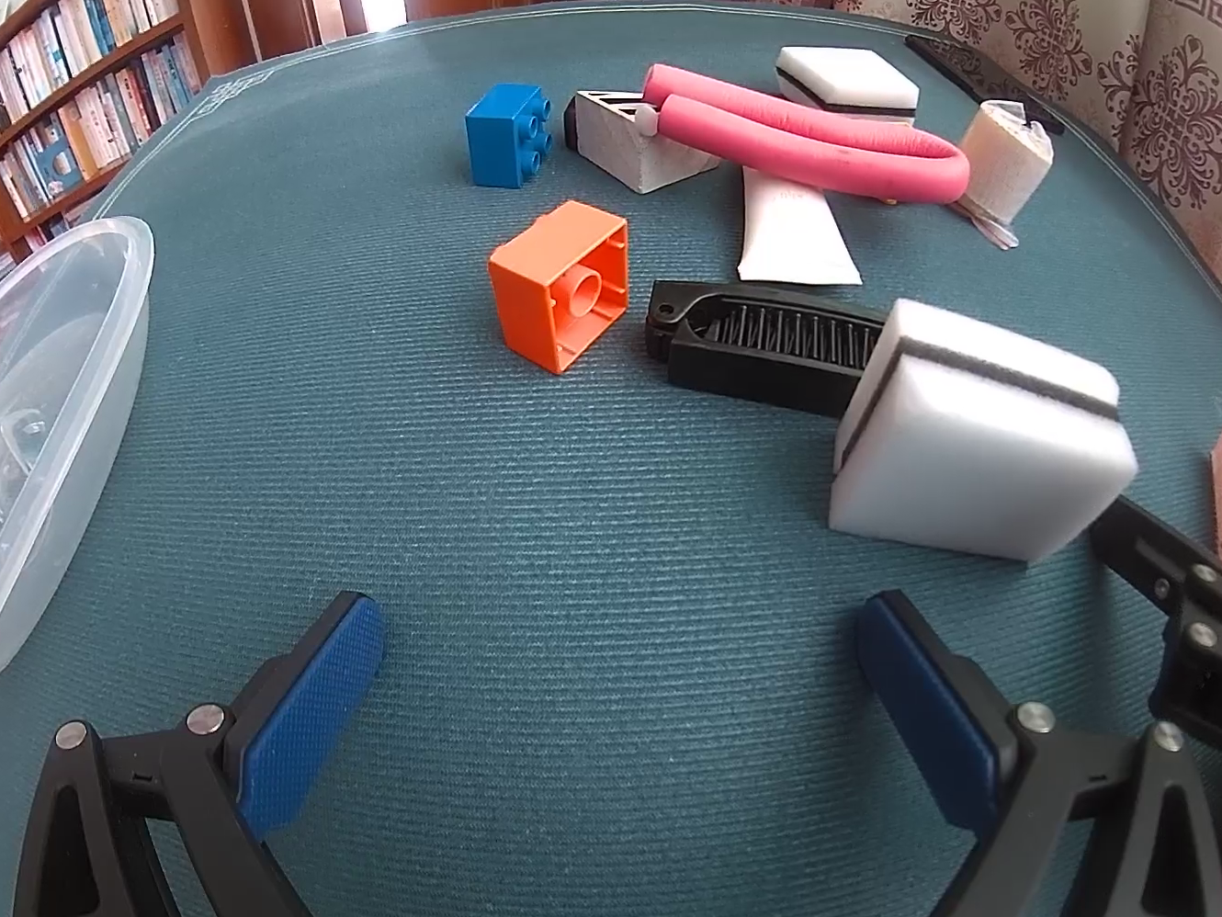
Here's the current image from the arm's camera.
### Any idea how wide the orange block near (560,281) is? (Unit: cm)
4.2cm

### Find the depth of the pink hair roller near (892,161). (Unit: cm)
14.8cm

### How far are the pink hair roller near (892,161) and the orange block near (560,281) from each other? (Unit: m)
0.113m

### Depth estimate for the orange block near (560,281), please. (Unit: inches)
5.1in

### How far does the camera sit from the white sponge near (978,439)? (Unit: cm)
8.3cm

